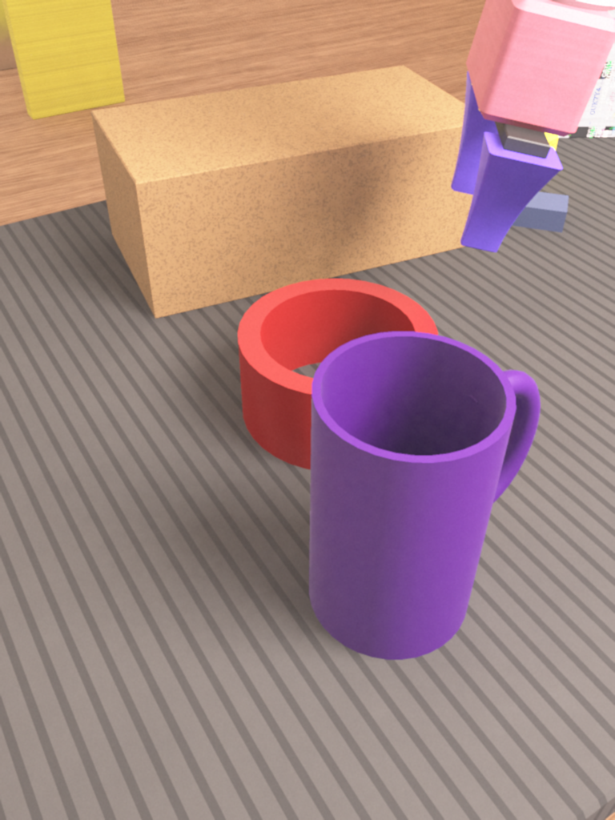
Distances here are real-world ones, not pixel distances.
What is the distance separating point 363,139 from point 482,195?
5.23 inches

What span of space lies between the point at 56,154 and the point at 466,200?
2.23m

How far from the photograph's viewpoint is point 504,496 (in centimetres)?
36.7

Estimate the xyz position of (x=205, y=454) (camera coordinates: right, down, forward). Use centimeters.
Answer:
(-5.0, 2.2, 38.6)

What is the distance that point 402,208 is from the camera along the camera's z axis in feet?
1.63

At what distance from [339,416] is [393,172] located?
0.24m

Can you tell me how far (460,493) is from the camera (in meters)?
0.24

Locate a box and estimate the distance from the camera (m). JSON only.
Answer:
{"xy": [280, 184], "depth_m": 0.451}

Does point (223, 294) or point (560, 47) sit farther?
point (223, 294)

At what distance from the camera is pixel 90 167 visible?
2.38 m

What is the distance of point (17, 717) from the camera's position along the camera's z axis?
0.933 ft

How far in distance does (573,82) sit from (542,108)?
0.01 meters

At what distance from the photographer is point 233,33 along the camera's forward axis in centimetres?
340.0

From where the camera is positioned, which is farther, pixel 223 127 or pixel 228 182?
pixel 223 127

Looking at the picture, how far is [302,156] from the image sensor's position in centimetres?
44.5

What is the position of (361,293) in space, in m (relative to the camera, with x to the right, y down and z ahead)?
(0.028, -0.061, 0.410)

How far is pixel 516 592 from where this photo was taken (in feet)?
1.07

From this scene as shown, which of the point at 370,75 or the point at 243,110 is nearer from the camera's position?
the point at 243,110
